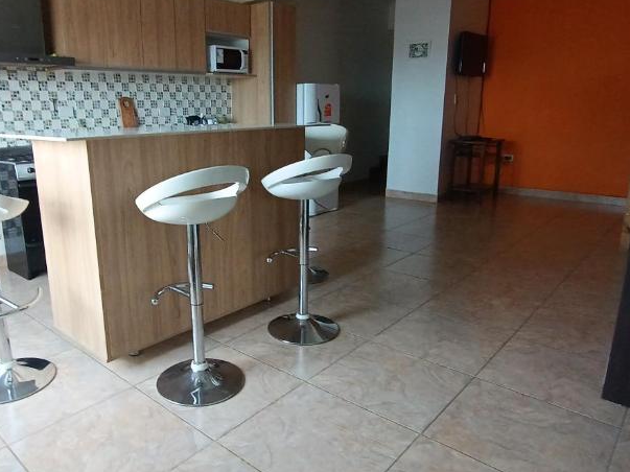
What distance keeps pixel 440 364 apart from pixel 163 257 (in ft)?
4.85

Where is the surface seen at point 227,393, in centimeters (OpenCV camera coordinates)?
(-40, 70, 209)

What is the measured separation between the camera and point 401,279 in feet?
11.8

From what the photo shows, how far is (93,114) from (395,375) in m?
3.48

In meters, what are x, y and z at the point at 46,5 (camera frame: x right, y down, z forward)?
(-2.19, -1.87, 3.54)

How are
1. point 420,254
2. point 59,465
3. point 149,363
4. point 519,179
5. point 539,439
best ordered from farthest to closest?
point 519,179
point 420,254
point 149,363
point 539,439
point 59,465

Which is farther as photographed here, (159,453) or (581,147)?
(581,147)

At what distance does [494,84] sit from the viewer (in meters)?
7.10

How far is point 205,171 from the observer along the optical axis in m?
1.78

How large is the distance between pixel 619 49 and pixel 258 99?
14.8 ft

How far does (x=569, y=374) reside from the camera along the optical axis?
2.42m

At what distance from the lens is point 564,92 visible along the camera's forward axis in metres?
6.63

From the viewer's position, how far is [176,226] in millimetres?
2292

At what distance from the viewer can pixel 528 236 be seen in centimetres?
489

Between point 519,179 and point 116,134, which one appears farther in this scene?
point 519,179

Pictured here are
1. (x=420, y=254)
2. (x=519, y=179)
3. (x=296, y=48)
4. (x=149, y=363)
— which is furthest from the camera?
(x=519, y=179)

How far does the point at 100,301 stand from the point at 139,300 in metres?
0.19

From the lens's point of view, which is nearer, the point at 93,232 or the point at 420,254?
the point at 93,232

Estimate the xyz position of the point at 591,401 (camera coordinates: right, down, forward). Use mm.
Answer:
(1180, 714, 2212)

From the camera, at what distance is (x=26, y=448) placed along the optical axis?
171 centimetres

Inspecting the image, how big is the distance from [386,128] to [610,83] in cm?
327

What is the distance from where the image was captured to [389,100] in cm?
825

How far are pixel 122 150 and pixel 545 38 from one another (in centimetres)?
645
